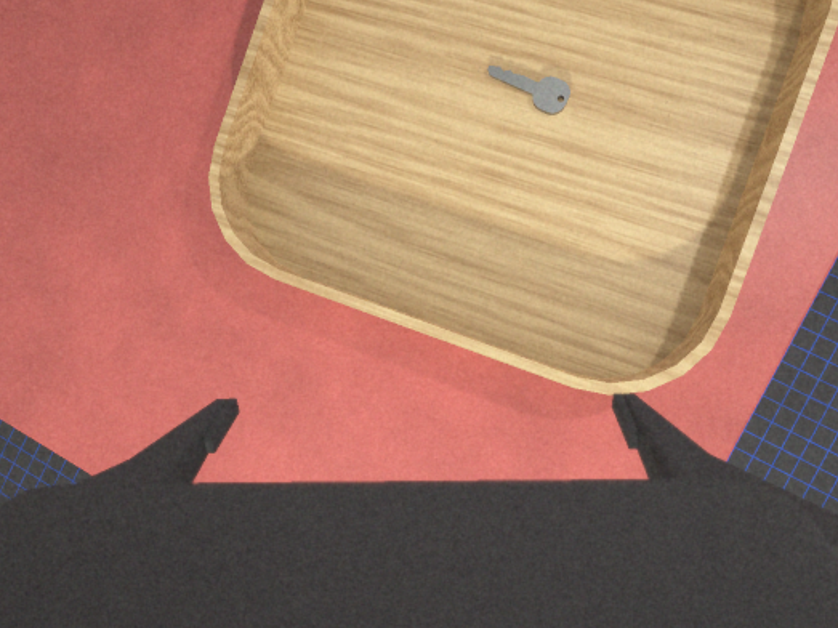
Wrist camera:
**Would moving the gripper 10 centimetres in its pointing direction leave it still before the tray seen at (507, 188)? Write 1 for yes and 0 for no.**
1

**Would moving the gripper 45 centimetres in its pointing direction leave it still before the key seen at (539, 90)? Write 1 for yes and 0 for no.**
0

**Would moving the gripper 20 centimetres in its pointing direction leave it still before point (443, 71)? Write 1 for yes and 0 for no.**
1

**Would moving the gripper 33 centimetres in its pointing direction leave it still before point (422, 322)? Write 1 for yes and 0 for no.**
0

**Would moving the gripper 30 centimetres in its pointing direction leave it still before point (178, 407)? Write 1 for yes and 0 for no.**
0

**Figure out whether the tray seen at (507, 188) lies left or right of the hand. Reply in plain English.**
With respect to the fingers, the tray seen at (507, 188) is located on the right.

